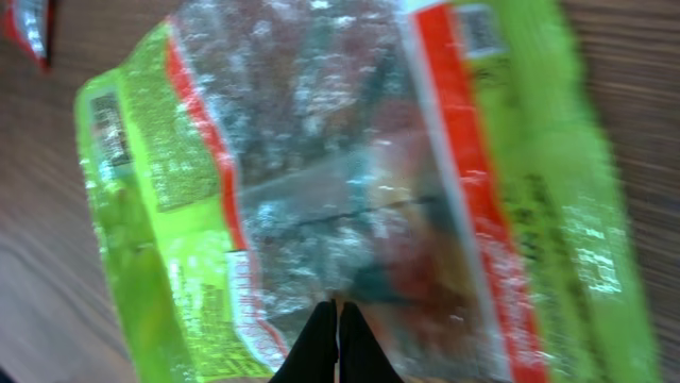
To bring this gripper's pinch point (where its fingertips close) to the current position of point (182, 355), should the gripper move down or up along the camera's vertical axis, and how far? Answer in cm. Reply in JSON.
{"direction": "down", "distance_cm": 3.1}

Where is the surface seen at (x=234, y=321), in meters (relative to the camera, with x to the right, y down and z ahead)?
(-0.035, 0.045, 0.118)

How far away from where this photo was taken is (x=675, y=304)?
8.0cm

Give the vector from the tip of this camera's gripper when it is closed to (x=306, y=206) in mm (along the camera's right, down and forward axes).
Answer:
(-8, -30, 1)

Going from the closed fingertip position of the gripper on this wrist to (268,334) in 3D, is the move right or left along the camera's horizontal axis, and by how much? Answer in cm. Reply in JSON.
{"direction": "left", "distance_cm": 2.2}

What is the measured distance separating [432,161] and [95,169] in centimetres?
14.1

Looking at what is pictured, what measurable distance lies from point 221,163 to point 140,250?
0.062 metres

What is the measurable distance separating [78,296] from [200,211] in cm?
18.2

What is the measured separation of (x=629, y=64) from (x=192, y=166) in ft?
0.399

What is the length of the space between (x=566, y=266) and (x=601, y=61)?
0.046 metres

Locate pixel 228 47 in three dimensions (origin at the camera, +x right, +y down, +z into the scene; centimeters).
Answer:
(-3.1, -4.1, 9.9)

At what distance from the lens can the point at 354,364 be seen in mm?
61

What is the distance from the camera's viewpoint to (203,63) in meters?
0.104

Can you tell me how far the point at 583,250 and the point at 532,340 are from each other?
0.077 ft

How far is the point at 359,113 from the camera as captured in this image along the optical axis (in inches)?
3.33

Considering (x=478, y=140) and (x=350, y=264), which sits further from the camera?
(x=350, y=264)

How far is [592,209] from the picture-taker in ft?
0.246

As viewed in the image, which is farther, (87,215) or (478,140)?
(87,215)

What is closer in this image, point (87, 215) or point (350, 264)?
point (350, 264)

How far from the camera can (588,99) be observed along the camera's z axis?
77 mm

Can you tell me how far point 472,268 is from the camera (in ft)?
0.260

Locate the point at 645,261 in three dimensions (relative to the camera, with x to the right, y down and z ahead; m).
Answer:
(0.073, 0.017, 0.081)

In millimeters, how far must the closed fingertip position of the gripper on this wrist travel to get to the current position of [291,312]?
18

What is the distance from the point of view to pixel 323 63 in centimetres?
8.7

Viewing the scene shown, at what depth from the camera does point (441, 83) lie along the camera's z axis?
74 mm
